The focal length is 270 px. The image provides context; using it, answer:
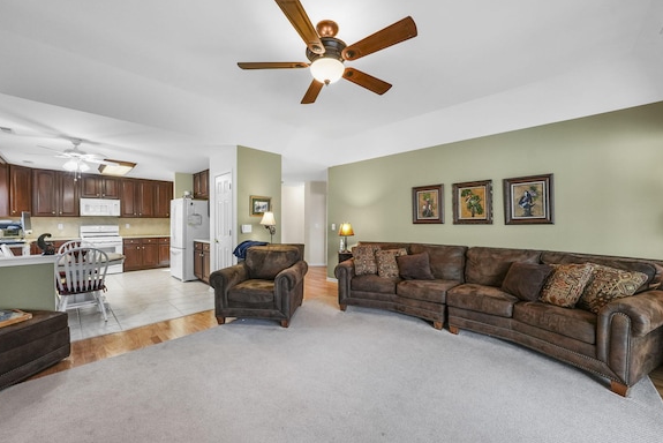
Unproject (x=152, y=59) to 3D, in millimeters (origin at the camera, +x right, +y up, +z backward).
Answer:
(-1761, 1586, -2690)

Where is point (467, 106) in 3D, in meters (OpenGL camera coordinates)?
(1.82, 1.53, -3.79)

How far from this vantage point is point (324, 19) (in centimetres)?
223

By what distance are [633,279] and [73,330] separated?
18.7ft

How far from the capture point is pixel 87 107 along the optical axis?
3058mm

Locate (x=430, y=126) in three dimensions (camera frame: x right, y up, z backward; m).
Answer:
(1.49, 1.42, -4.21)

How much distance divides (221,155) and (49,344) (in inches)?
138

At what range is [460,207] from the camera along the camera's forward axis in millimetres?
4162

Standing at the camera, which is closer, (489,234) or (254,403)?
(254,403)

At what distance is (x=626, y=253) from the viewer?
9.83 feet

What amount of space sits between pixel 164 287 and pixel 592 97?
22.7 feet

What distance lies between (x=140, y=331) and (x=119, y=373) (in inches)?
38.8

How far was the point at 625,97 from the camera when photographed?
2.96m

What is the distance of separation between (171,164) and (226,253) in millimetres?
2658

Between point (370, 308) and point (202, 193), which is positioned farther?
point (202, 193)

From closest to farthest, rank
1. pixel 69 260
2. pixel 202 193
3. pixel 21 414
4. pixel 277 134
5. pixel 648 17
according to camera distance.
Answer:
pixel 21 414 → pixel 648 17 → pixel 69 260 → pixel 277 134 → pixel 202 193

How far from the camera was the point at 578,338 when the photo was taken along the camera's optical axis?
2.28 metres

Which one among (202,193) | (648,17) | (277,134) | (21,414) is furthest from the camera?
(202,193)

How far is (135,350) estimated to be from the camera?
261cm

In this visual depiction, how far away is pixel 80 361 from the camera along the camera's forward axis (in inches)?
93.3

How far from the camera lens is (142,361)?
239 centimetres

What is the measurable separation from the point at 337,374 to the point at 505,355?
1665 millimetres

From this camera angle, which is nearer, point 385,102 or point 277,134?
point 385,102
